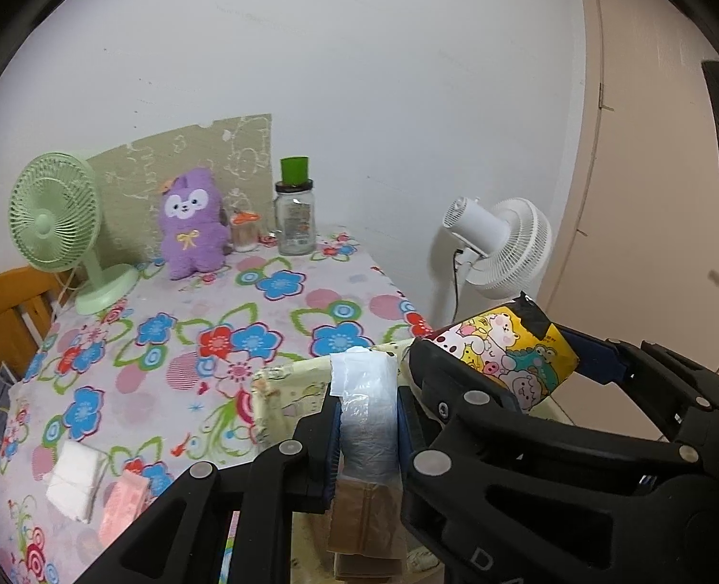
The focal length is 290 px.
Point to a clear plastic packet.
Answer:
(365, 412)

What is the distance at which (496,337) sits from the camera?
0.114 meters

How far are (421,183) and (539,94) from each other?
55.8cm

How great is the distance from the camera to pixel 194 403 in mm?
268

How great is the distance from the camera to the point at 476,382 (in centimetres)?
8.1

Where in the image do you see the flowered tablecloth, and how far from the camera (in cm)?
(219, 326), 37.8 cm

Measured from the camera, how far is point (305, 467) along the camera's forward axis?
0.216 feet

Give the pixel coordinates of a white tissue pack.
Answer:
(73, 479)

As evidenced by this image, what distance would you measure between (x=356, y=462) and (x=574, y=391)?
4.469 ft

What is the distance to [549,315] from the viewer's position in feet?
3.512

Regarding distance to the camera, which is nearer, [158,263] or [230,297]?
[230,297]

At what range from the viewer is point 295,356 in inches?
13.29

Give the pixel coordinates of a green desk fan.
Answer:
(59,221)

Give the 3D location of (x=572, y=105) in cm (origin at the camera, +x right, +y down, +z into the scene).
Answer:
(74.8, -69.6, 68.7)

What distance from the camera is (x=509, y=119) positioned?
0.688 meters

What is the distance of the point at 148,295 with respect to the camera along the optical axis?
1.439 ft

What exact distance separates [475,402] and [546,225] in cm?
70.7

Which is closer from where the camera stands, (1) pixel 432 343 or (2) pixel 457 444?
(2) pixel 457 444

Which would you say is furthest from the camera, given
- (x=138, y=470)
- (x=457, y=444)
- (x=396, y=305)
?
(x=396, y=305)

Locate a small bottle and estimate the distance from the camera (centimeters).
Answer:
[245,231], 55.6 centimeters

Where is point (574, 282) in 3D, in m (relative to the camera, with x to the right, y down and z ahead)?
(0.834, -0.054, 0.922)

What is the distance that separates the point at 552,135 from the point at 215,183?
3.431 feet

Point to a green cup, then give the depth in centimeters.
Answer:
[295,171], 48.5 centimeters
